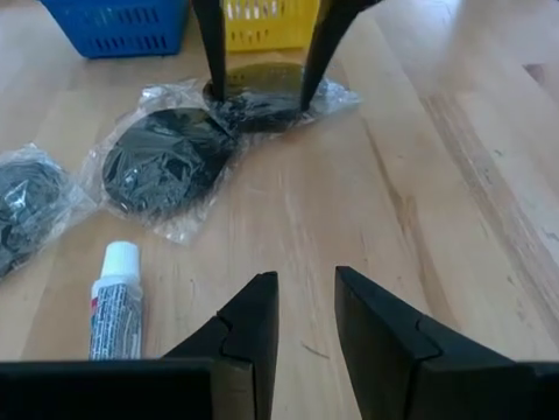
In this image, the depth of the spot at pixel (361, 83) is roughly 12 inches.
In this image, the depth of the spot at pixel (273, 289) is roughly 4 inches.
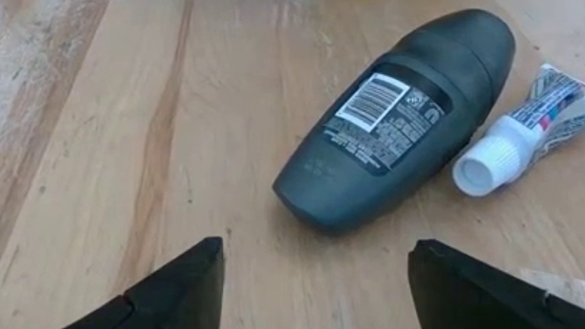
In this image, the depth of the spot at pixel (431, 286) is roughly 4 inches.
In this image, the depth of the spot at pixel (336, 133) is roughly 6 inches.
